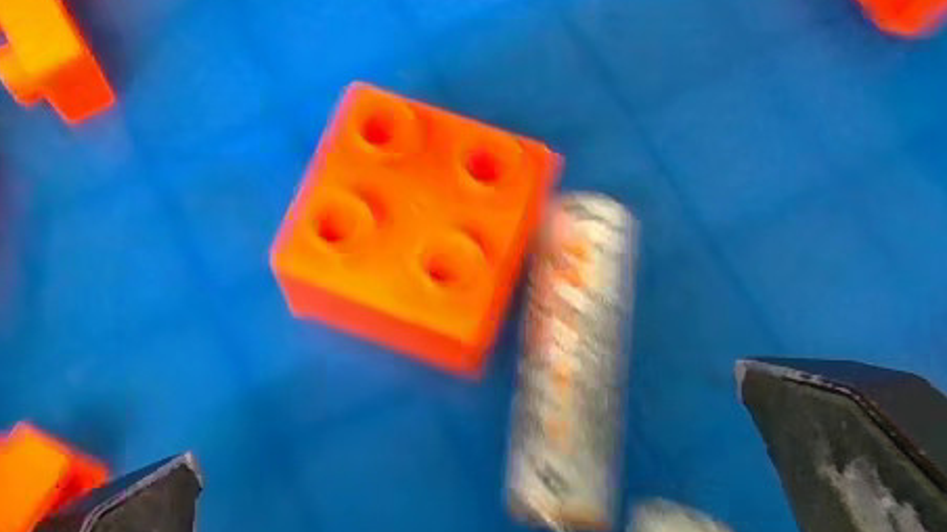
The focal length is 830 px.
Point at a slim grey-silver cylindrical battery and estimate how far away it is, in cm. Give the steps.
Location: (568, 417)
Endpoints: (520, 359), (627, 368)
Size in pixels = √((627 − 520)² + (368 − 359)²) = 107 px
Real size ≈ 1.6 cm
Depth = focal length × real size / size in pixels = 830 × 1.6 / 107 = 12.4 cm
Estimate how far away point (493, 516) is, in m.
0.125
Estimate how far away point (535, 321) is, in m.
0.122
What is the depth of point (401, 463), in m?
0.126
